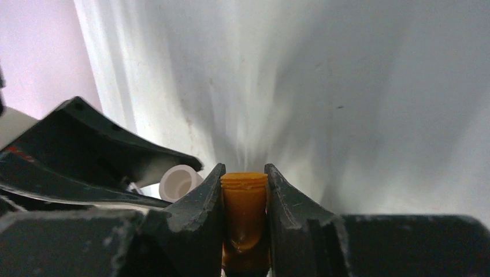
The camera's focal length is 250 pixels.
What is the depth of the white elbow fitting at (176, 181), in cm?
19.0
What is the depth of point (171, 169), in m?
0.202
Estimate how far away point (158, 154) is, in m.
0.210
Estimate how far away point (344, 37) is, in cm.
11.0
